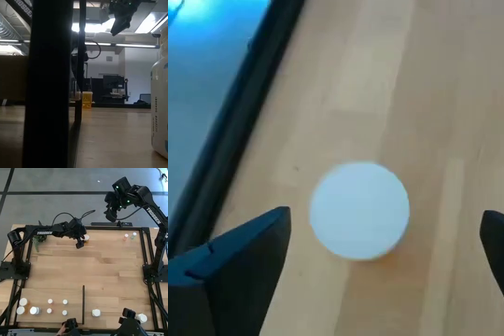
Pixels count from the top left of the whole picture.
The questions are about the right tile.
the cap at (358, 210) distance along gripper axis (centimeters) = 2.2
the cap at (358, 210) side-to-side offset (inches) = left 0.4
